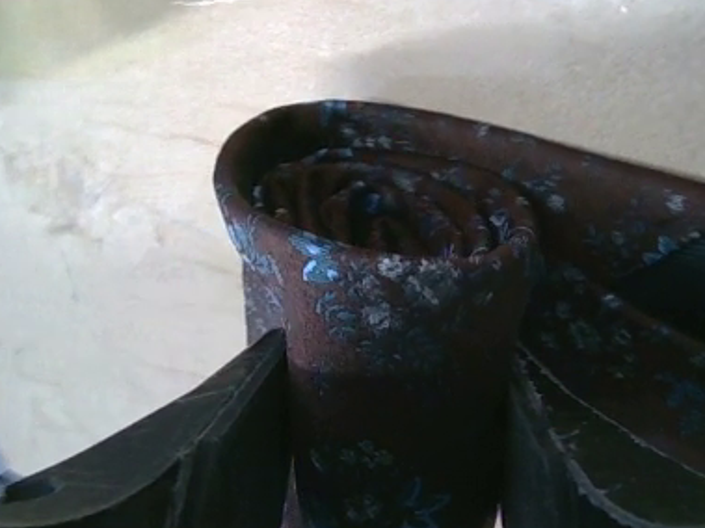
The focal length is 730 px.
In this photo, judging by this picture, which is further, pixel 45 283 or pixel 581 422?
pixel 45 283

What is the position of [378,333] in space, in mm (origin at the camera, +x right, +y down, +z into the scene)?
(4, 10, 108)

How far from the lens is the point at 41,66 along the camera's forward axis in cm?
29.0

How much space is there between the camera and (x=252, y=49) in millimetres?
202

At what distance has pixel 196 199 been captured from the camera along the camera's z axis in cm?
24.6

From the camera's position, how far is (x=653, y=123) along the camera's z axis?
0.129 m

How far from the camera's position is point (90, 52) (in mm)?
262

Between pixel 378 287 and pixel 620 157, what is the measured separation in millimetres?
63

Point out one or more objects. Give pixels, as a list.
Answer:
- tie [387,322]

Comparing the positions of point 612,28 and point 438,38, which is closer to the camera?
point 612,28

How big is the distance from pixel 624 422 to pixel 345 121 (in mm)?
89

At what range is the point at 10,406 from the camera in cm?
46.3

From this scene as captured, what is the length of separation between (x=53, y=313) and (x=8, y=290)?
0.046m

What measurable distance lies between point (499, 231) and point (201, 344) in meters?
0.165

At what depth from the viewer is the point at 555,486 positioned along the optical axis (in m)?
0.080

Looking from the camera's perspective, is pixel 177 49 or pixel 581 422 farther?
pixel 177 49

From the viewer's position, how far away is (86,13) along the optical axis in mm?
254

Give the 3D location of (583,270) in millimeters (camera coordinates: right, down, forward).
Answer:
(46, 1, 141)
